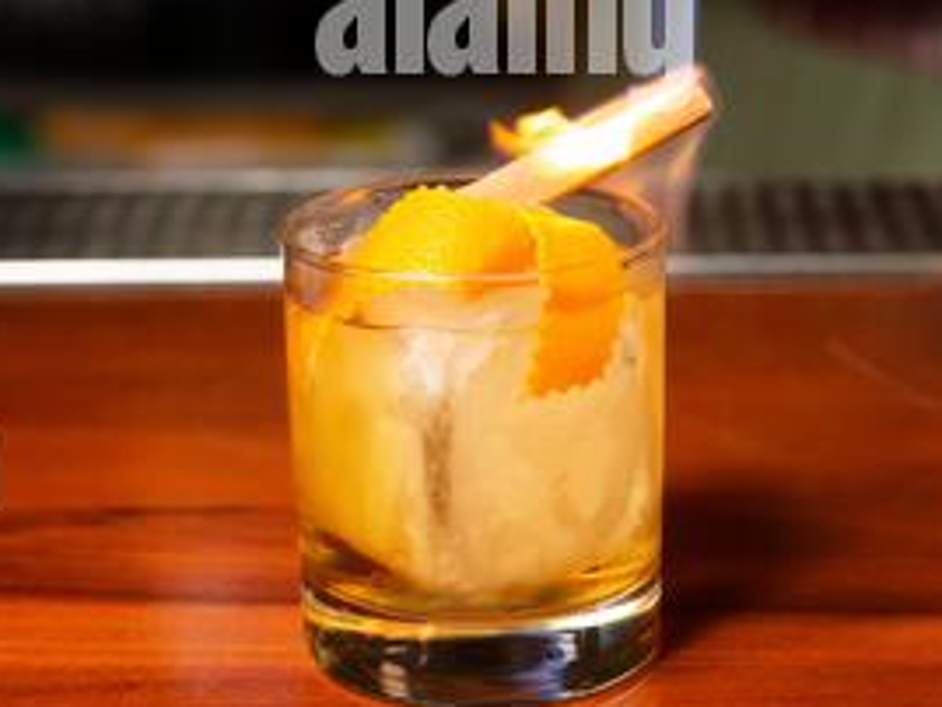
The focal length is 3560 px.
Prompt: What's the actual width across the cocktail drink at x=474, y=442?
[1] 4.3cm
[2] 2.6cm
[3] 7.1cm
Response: 3

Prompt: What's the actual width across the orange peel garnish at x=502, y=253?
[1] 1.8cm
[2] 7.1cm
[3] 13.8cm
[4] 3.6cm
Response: 4

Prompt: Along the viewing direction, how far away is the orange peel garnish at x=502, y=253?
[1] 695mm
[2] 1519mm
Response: 1

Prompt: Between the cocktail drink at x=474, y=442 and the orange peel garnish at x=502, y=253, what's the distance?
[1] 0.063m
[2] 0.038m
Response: 2

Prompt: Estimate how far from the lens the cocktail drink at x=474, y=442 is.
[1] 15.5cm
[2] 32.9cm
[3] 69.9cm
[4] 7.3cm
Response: 3

